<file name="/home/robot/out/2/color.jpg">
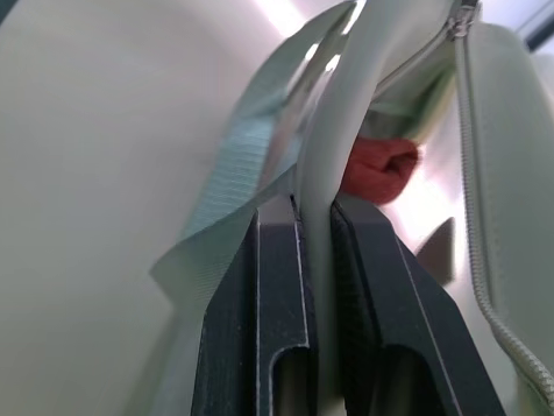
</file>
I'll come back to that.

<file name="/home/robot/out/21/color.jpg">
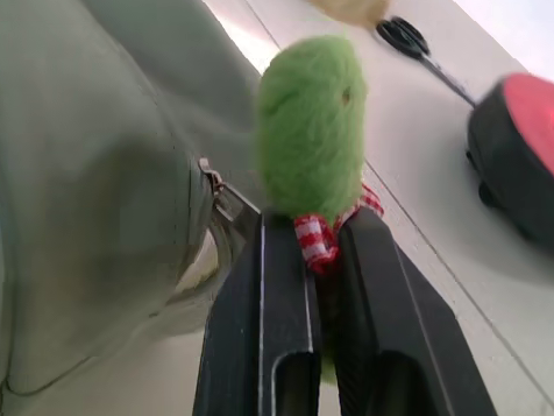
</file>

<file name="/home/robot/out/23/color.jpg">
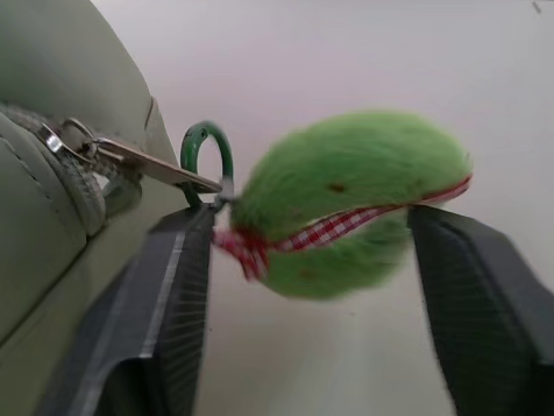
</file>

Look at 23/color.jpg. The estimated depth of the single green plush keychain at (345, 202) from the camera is 97mm.
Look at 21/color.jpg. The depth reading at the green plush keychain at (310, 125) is 72mm.
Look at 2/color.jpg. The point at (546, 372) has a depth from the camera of 80mm.
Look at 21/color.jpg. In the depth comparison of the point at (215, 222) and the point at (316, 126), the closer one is the point at (316, 126).
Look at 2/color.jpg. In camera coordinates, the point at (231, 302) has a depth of 66mm.
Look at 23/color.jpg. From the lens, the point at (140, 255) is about 72mm away.
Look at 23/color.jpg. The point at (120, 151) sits 95mm from the camera.
